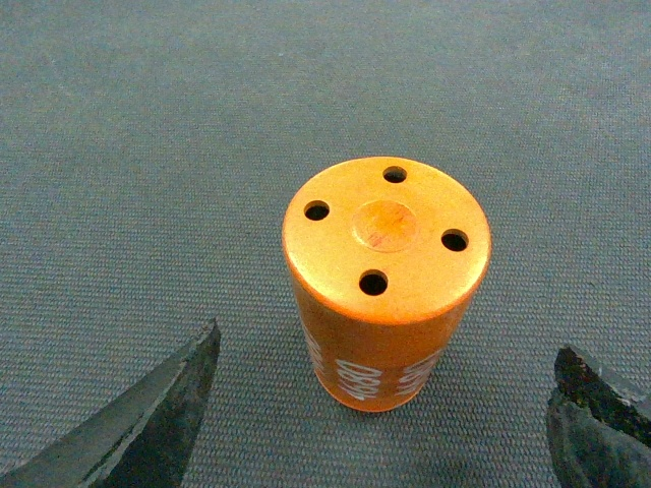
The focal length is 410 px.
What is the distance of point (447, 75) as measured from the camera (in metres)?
0.264

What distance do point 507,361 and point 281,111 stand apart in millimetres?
182

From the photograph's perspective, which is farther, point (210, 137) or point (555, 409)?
point (210, 137)

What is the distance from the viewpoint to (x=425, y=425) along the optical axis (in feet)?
0.452

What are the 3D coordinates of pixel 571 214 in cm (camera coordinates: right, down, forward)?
(11.2, -1.9, 19.2)

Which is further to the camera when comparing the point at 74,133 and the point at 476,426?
the point at 74,133

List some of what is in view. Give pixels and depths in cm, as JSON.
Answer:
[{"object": "small orange cylindrical cap", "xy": [387, 281], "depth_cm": 8.0}]

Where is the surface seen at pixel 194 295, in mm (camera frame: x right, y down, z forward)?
(-58, 18, 169)

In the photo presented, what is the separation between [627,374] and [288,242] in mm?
138

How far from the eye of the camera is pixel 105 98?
0.257 meters

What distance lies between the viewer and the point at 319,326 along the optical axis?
0.090 meters

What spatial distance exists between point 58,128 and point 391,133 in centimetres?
19.5

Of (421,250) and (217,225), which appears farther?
(217,225)

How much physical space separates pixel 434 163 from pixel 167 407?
178 mm

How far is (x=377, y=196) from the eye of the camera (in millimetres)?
93

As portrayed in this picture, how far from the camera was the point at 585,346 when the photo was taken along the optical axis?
0.153 m

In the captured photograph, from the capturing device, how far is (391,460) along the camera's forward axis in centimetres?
13.2

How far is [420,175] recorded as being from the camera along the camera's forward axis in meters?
0.096
